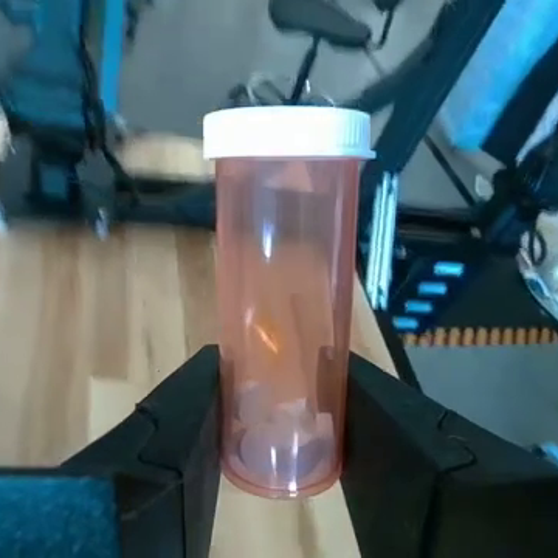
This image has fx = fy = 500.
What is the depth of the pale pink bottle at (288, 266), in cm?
8.4
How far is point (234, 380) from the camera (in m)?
0.09
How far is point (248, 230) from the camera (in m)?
0.08
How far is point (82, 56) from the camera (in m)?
0.45
